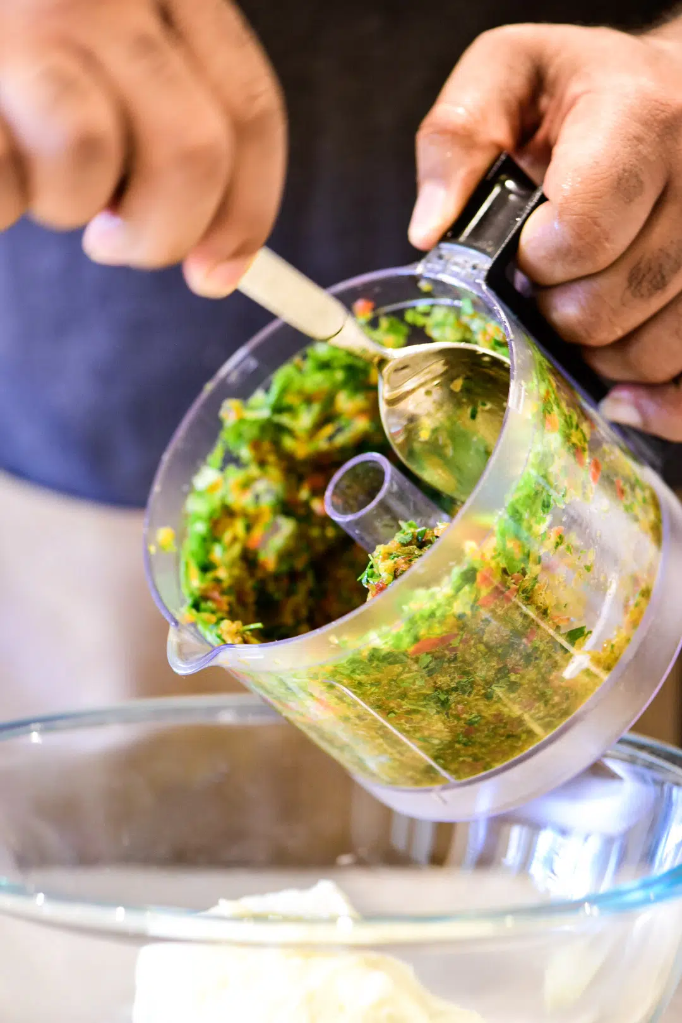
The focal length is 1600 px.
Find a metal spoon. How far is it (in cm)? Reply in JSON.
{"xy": [411, 379], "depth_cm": 45.2}
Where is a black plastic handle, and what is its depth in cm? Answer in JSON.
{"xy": [503, 280], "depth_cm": 44.1}
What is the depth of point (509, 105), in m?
0.465
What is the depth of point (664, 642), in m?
0.431
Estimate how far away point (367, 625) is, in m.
0.384
